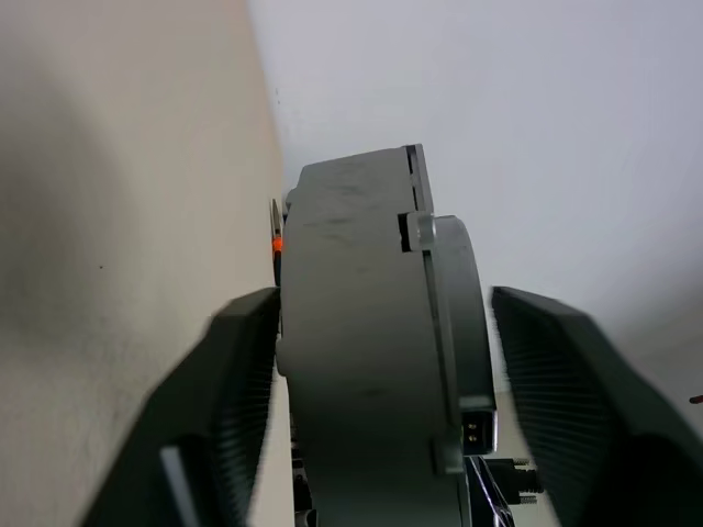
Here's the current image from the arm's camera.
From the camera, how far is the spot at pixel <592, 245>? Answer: 97.6 centimeters
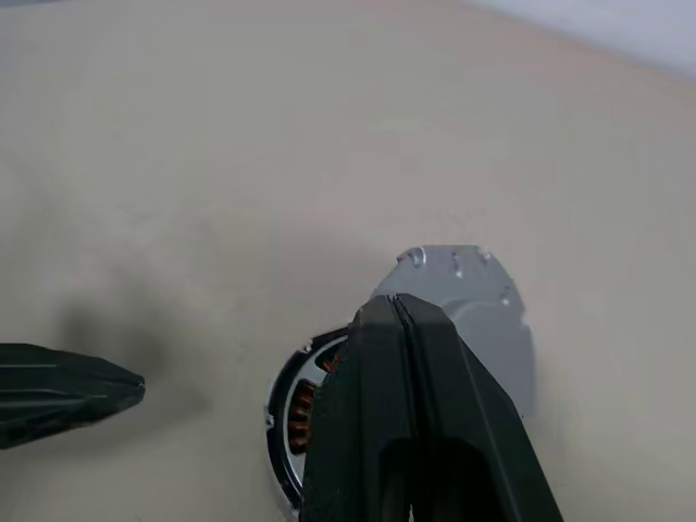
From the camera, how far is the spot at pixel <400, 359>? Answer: 6.8 centimeters
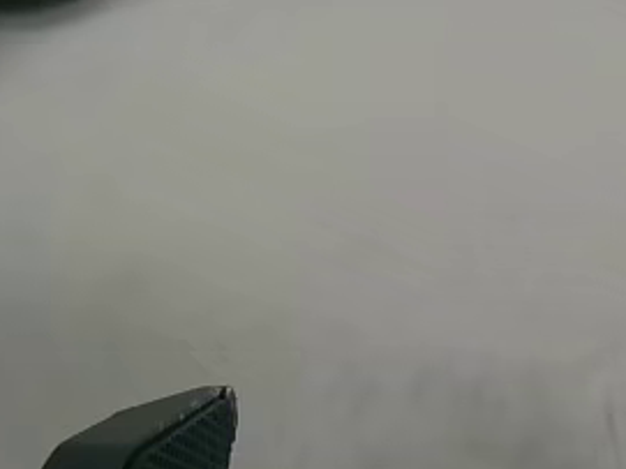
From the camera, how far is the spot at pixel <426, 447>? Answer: 16.6 centimeters
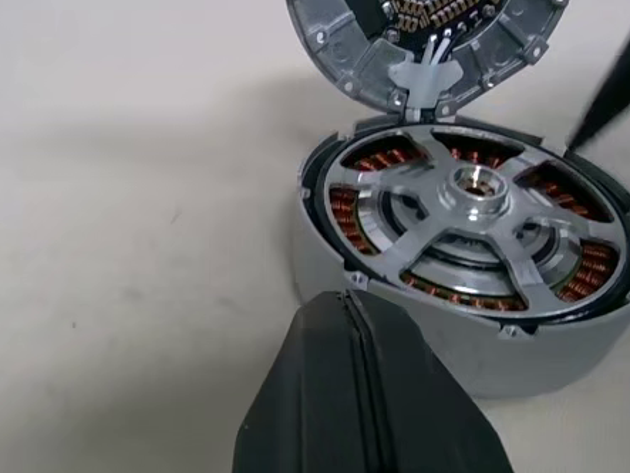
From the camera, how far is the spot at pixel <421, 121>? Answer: 17.6 centimeters
